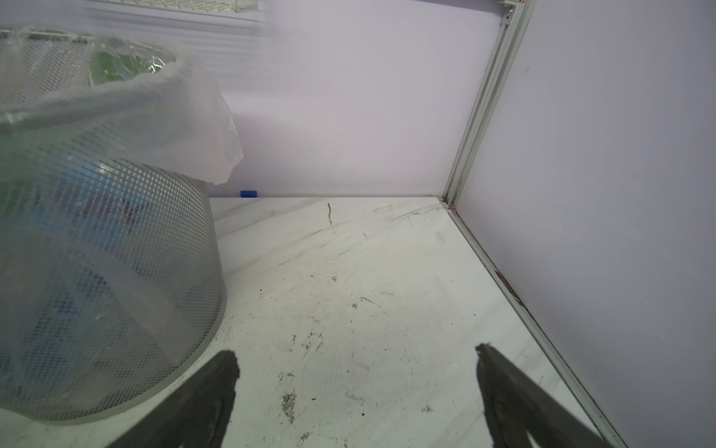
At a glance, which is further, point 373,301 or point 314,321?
point 373,301

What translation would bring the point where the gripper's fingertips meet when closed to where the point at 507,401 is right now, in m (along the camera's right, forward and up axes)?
(0.047, -0.019, -0.001)

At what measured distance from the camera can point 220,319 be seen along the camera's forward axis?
1.098 ft

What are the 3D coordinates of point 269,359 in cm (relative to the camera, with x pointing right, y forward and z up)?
(-10.4, 30.9, -16.4)

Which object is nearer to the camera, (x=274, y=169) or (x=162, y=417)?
(x=162, y=417)

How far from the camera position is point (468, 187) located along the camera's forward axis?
619 millimetres

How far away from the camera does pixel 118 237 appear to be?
173 mm

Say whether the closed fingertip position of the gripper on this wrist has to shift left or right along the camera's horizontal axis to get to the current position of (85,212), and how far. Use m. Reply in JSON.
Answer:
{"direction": "left", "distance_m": 0.160}

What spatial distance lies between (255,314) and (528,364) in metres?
0.378

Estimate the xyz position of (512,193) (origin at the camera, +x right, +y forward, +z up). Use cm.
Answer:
(31.0, 49.1, 4.3)

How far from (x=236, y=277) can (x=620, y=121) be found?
22.39 inches

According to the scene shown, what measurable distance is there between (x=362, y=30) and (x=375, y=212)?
32.1 centimetres

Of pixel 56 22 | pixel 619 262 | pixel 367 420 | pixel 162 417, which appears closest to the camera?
pixel 162 417

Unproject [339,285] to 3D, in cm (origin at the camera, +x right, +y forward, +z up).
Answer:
(-2.4, 40.4, -10.3)

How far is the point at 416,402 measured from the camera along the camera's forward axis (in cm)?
29.1

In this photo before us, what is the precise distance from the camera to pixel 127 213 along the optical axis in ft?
0.562

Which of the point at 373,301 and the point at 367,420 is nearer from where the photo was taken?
the point at 367,420

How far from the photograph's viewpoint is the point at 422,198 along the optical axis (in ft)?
2.049

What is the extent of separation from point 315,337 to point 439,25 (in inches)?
20.84

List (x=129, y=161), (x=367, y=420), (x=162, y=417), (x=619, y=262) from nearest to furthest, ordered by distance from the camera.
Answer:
1. (x=162, y=417)
2. (x=129, y=161)
3. (x=367, y=420)
4. (x=619, y=262)

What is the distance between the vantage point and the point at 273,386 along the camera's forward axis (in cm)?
28.8

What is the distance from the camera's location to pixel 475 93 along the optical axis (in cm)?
53.5

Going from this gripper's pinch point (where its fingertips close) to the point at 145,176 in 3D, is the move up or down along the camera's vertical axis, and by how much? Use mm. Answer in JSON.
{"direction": "up", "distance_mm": 76}

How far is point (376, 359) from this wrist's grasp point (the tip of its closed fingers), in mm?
261

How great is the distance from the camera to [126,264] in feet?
0.606

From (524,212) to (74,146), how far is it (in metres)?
0.569

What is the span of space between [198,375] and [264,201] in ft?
1.624
